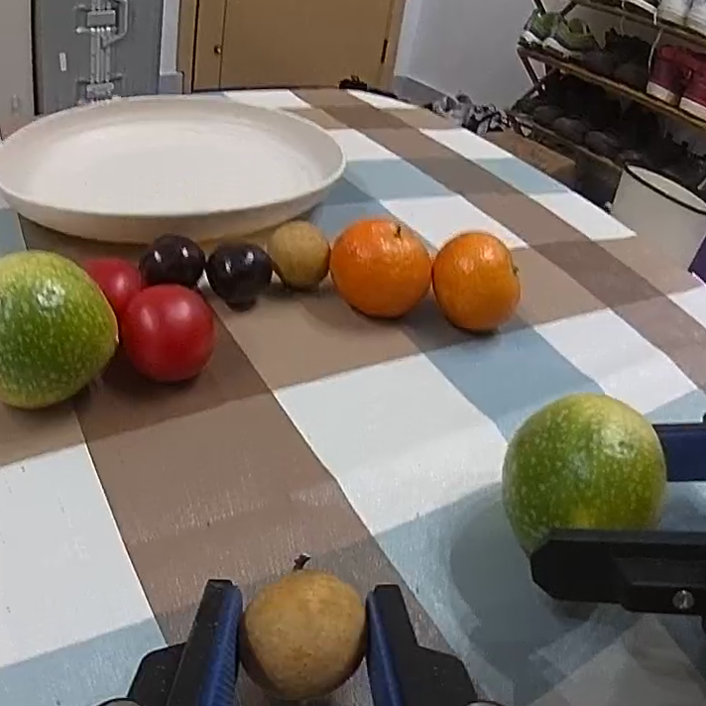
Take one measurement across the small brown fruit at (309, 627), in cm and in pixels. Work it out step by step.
Actual span ~ 2.7 cm
Edge pixels: (255, 682), (351, 586)
Apparent span = sqrt((351 - 255)**2 + (682 - 586)**2) = 136 px
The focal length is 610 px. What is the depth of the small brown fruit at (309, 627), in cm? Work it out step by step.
Depth = focal length * actual span / apparent span = 610 * 2.7 / 136 = 12.1 cm
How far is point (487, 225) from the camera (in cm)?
43.9
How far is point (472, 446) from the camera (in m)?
0.265
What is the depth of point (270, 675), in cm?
11.3
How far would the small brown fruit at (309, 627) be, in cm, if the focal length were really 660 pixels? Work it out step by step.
Depth = focal length * actual span / apparent span = 660 * 2.7 / 136 = 13.1 cm
